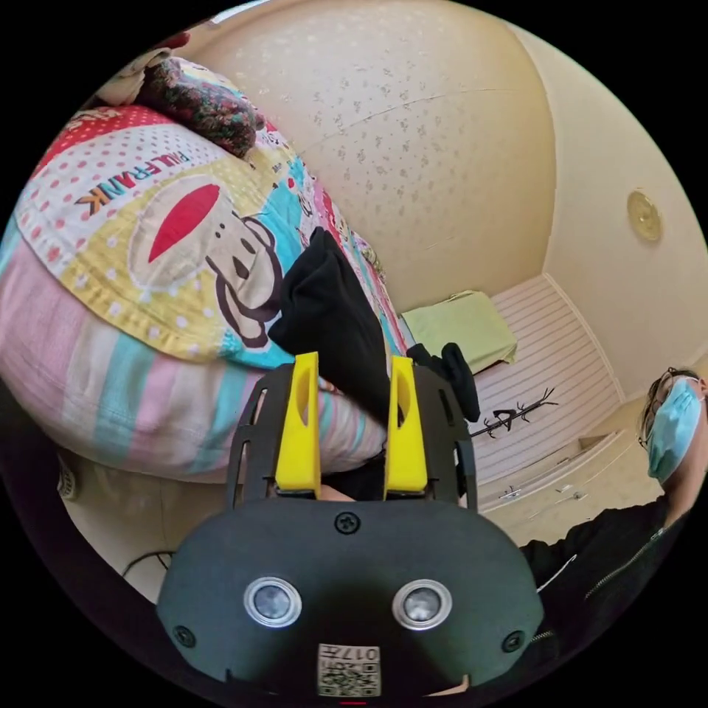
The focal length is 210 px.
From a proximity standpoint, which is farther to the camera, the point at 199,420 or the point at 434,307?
the point at 434,307

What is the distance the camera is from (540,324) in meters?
2.10

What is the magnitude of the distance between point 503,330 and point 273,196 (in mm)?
2588

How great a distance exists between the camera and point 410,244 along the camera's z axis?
1754 mm

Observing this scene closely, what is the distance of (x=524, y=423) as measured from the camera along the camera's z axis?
1933mm

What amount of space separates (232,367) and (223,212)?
0.612ft

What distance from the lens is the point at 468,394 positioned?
685 millimetres

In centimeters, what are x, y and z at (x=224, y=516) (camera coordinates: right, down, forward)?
(-3.9, 4.6, 4.3)

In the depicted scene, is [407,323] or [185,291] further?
[407,323]

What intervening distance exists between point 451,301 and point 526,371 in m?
1.32

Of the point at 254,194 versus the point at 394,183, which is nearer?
the point at 254,194

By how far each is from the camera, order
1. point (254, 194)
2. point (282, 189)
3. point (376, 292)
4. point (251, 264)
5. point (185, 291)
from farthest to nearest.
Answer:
point (376, 292) > point (282, 189) > point (254, 194) > point (251, 264) > point (185, 291)

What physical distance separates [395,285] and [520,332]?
179.1 centimetres

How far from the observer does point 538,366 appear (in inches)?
79.45

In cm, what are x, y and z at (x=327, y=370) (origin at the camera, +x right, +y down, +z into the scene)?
(-3.4, 1.1, 23.4)

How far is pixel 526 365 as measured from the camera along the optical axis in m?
2.10

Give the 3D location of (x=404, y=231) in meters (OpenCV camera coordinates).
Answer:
(0.419, -1.163, 1.631)

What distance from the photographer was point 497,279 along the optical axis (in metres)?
2.25

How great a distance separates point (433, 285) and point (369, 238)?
101.2cm

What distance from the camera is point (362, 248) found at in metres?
1.44

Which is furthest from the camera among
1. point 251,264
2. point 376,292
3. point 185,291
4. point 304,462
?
point 376,292

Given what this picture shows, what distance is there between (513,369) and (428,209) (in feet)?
6.85

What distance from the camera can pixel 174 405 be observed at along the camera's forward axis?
10.2 centimetres
